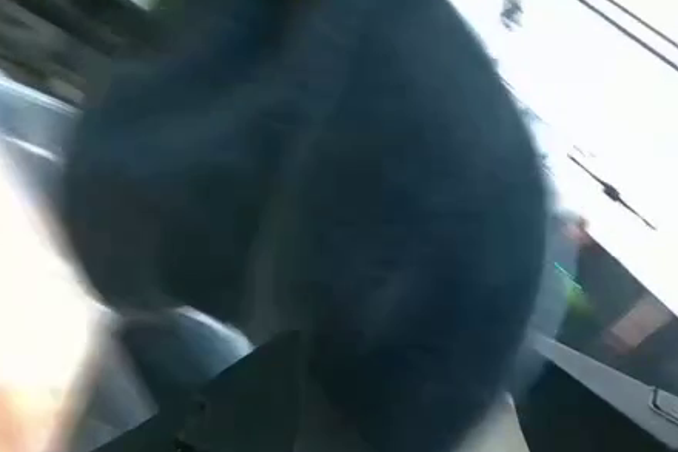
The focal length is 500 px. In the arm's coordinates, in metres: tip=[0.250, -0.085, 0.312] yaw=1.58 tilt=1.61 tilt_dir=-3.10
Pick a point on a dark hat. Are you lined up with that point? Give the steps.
Dark hat: pixel (344, 249)
Spot straight below the gripper: (415, 347)
Offset right in the image ≈ -0.025 m
Offset up in the image ≈ 0.011 m
Image right, in the arm's axes = (cos(yaw), sin(yaw)) = (cos(1.58), sin(1.58)) = (-0.009, 1.000)
Image up, in the arm's axes = (-sin(yaw), cos(yaw)) = (-1.000, -0.009)
Move = offset right * image right + offset up * image up = -0.025 * (-0.009, 1.000) + 0.011 * (-1.000, -0.009) = (-0.011, -0.025) m
New position = tip + move = (0.250, -0.085) + (-0.011, -0.025) = (0.239, -0.110) m
Distance to move = sqrt((-0.011)^2 + (-0.025)^2) = 0.027 m
Lined up (within 0.02 m)? 0.027 >= 0.02, so no
